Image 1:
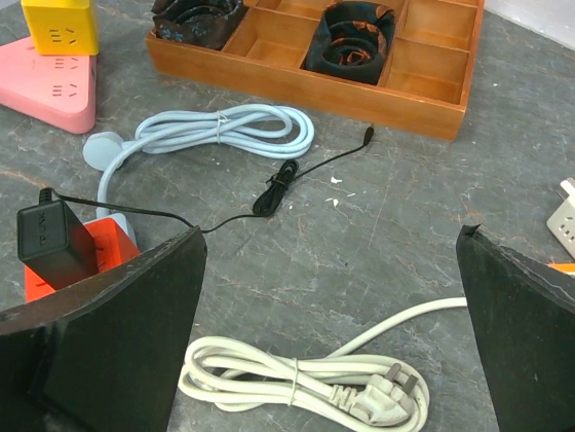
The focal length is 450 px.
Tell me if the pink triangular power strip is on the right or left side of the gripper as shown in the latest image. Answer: left
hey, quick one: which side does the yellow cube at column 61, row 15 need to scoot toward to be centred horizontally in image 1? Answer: right
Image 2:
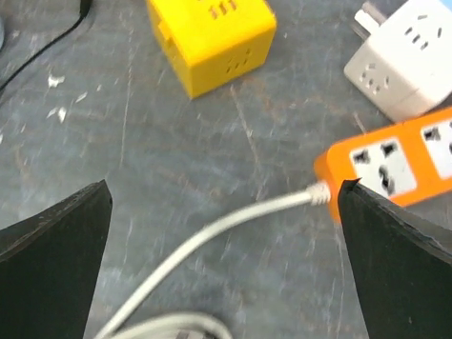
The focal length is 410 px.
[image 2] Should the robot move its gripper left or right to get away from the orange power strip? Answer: left
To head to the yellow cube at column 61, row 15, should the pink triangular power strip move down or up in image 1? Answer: up
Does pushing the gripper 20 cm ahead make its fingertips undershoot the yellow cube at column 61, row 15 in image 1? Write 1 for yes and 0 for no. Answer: 1
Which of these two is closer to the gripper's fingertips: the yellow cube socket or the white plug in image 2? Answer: the yellow cube socket
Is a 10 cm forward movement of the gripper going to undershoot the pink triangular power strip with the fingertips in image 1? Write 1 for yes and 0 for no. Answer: 1
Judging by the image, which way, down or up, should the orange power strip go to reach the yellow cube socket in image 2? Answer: up
